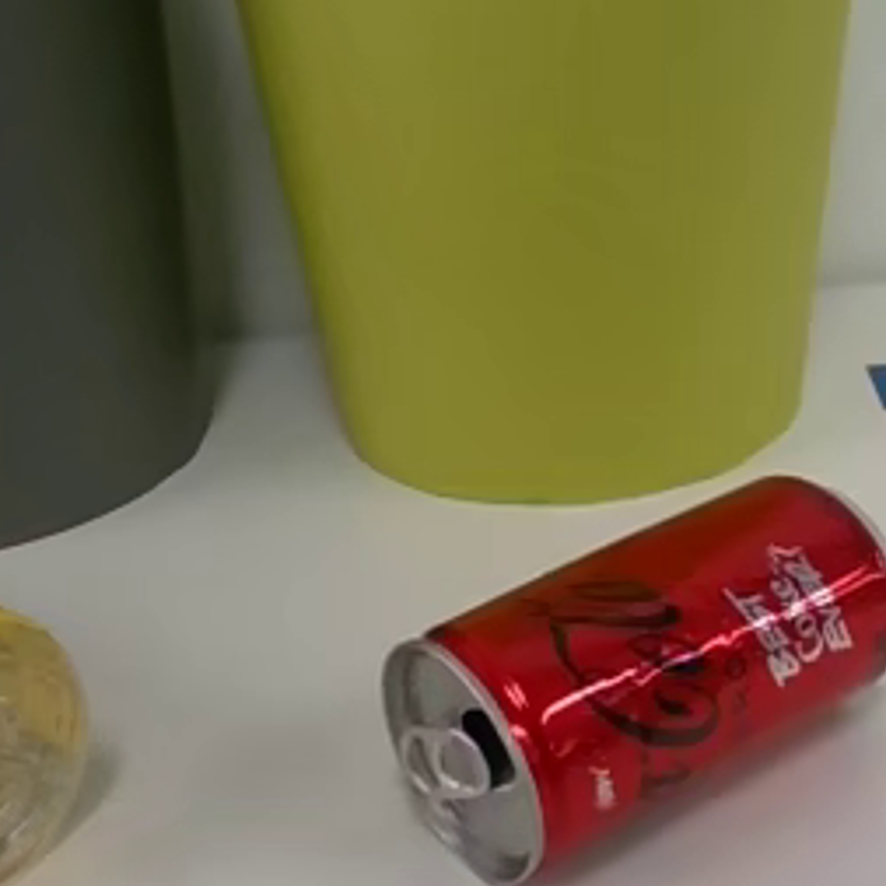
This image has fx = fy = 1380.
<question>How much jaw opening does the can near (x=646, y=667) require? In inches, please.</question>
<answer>About 2.0 in.</answer>
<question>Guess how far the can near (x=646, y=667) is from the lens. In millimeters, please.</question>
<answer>About 265 mm.</answer>
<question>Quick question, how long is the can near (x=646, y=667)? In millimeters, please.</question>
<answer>About 112 mm.</answer>
